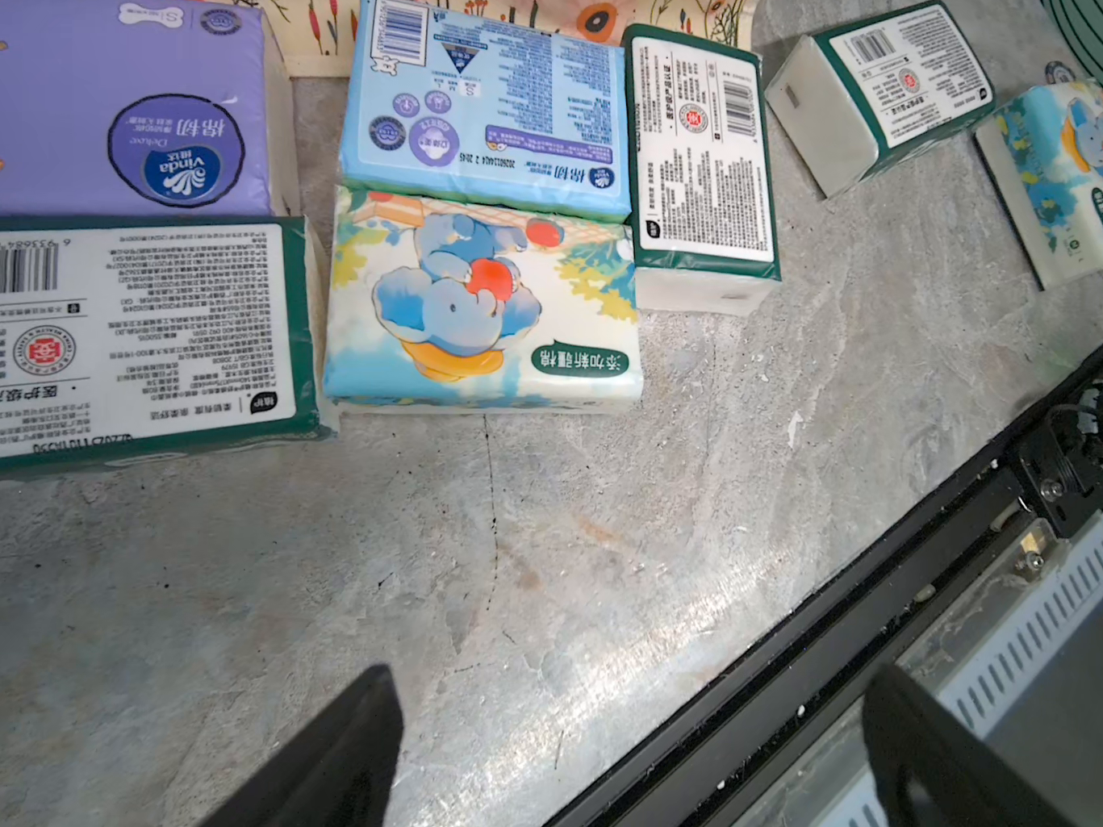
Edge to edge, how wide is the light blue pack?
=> 132 mm
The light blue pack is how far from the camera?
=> 265 mm
